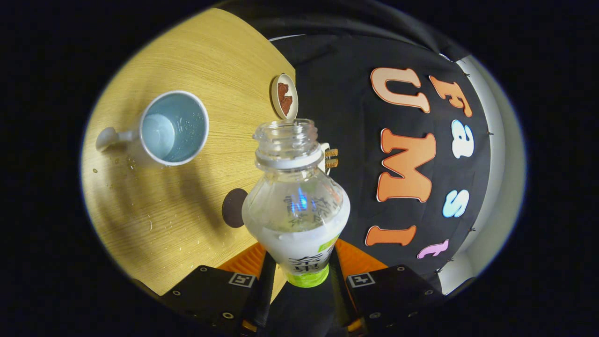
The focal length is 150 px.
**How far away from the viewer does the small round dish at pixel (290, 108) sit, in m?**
0.576

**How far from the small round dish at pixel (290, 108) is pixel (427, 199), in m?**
0.793

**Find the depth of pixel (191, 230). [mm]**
186

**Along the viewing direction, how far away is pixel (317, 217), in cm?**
7.1

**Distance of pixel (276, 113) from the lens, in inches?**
21.0

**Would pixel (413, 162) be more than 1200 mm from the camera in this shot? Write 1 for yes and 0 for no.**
0

